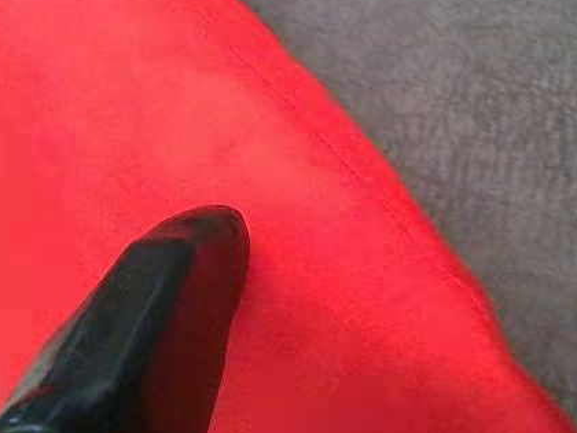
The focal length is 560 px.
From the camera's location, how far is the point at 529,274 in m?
0.151

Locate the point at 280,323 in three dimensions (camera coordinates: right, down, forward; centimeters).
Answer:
(-0.1, 2.1, 10.8)

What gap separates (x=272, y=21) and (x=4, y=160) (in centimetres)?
10.7

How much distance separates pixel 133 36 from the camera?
0.152 metres

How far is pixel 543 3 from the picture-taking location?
0.599ft

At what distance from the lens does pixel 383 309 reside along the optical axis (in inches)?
4.14

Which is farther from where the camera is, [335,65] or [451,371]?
[335,65]

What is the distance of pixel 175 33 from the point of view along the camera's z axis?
151 mm

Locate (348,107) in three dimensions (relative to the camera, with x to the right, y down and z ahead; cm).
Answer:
(2.0, -3.6, 18.8)

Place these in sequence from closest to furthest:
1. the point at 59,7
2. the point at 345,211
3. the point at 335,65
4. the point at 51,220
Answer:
the point at 345,211, the point at 51,220, the point at 59,7, the point at 335,65

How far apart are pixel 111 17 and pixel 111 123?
0.114ft

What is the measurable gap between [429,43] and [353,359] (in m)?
0.127

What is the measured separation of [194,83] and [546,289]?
0.357ft

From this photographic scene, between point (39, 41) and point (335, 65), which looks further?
point (335, 65)

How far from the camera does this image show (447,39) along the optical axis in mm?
188

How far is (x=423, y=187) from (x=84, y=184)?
0.313ft

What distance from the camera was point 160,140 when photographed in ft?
0.441

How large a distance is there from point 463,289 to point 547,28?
0.116 meters

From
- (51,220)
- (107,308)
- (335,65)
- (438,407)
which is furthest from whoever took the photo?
(335,65)

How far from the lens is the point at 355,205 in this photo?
4.63 inches

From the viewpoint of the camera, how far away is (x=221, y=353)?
0.086 m

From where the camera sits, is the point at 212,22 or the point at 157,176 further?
the point at 212,22

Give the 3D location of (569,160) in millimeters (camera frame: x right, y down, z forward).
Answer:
(85, -17, 162)
